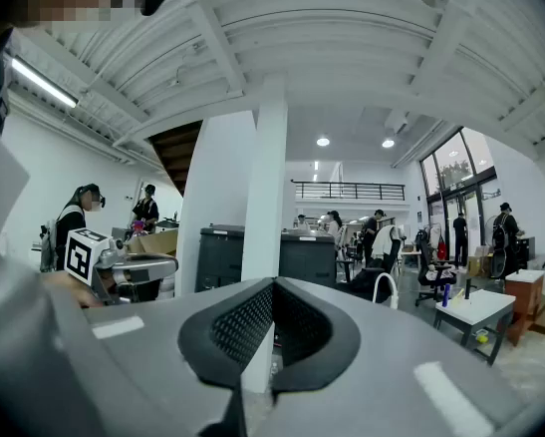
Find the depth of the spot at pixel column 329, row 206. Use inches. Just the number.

248

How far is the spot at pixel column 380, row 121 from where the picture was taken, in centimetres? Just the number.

410

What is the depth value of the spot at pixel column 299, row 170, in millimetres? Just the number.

7062

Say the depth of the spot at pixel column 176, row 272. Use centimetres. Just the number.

137

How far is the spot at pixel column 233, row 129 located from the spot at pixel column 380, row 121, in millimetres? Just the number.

5372

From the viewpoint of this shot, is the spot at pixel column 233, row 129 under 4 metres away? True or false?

True.

